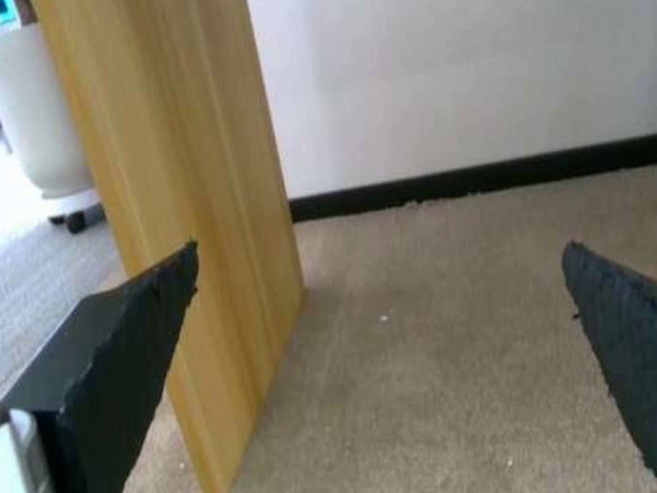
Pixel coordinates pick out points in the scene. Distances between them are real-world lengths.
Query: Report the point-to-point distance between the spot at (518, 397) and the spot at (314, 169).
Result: 66.5cm
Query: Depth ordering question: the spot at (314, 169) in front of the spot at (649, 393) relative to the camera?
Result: no
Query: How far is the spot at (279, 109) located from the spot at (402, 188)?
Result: 30.8cm
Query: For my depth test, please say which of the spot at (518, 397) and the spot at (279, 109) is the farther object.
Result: the spot at (279, 109)
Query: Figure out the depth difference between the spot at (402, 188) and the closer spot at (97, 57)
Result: 58.9cm
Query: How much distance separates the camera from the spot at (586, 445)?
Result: 44.7cm
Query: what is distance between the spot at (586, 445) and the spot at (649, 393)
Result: 43.4cm
